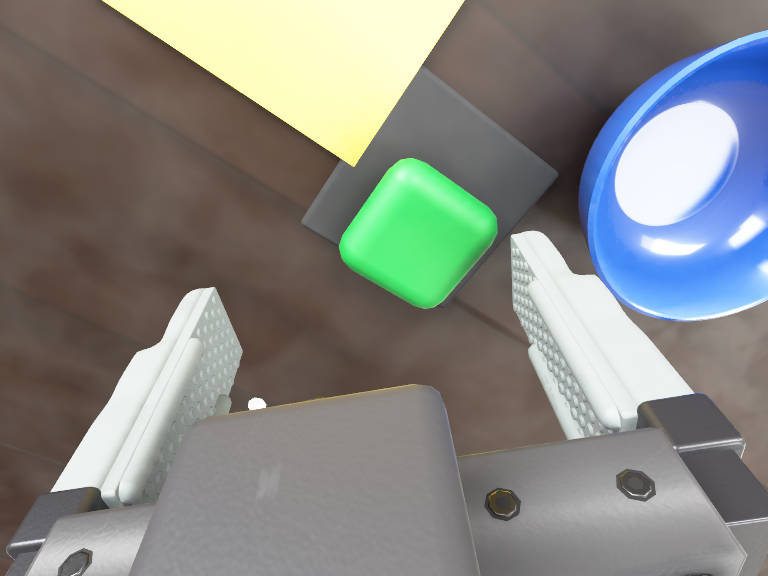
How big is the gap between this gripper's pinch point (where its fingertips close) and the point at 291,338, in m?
0.061

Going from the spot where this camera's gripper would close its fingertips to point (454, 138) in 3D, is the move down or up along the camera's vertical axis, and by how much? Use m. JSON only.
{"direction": "up", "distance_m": 0.055}

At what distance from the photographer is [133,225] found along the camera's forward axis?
0.577ft

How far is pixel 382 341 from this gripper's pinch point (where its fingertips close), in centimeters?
5.5

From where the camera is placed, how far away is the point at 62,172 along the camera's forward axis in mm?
165

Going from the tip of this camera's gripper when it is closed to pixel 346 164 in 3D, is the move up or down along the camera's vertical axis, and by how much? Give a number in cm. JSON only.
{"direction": "up", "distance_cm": 4.6}

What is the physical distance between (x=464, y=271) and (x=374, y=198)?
41 mm

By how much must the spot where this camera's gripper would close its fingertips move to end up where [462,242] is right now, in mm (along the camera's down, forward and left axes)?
(-18, 0, -31)

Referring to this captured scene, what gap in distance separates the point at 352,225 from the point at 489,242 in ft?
0.154

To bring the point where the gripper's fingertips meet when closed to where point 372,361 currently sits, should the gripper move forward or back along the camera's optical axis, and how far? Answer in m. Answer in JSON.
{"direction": "forward", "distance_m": 0.056}

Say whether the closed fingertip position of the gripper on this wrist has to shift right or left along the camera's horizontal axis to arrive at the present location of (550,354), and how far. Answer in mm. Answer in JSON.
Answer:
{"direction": "right", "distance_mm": 49}

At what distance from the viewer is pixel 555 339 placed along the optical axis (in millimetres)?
108

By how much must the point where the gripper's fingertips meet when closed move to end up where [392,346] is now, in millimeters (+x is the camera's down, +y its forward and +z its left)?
(23, 52, -9)

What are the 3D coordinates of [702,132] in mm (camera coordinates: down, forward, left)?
(-54, 164, -110)

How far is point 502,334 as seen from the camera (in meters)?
0.211

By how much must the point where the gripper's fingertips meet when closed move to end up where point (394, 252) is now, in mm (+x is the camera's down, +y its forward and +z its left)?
(-15, 1, -9)

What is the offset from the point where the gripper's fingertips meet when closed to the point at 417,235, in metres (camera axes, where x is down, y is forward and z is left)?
(-0.020, -0.002, -0.016)

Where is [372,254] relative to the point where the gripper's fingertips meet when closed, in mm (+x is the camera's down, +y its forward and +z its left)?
(-14, 1, -1)

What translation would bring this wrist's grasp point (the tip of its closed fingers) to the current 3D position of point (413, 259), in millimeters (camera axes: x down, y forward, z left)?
(-12, 2, -15)

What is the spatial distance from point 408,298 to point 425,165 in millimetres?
47
